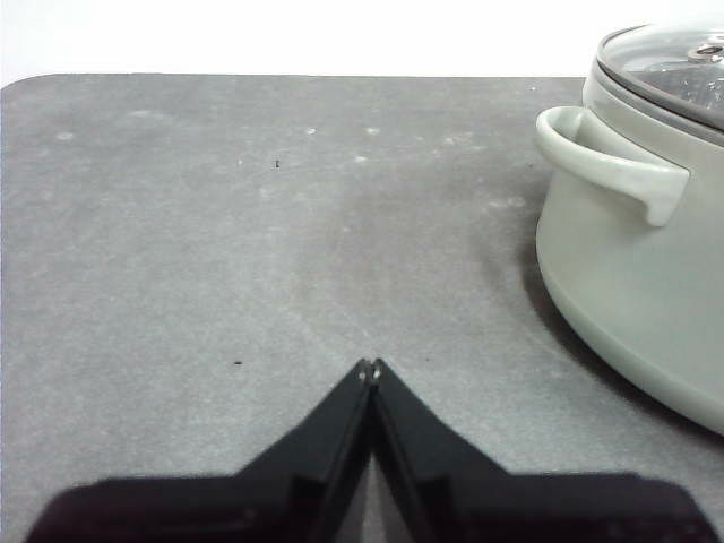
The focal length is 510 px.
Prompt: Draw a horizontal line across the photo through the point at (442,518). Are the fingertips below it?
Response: no

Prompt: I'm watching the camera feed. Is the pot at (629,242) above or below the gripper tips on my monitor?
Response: above

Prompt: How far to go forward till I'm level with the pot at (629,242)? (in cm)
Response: 9.5 centimetres

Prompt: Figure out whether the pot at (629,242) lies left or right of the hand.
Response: right

